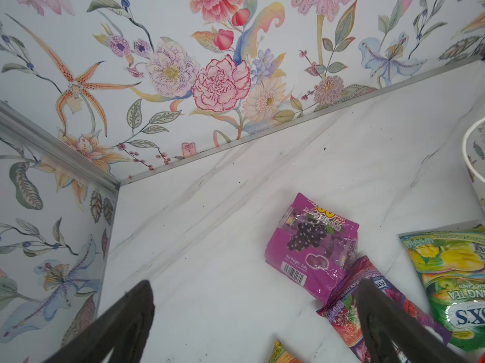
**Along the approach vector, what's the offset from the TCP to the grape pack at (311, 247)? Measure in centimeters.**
21.4 centimeters in the pointing direction.

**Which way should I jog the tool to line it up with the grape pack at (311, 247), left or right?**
Confirmed: right.

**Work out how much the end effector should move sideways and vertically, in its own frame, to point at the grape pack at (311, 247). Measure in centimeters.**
Move the gripper 10.1 centimeters right and 18.7 centimeters down.

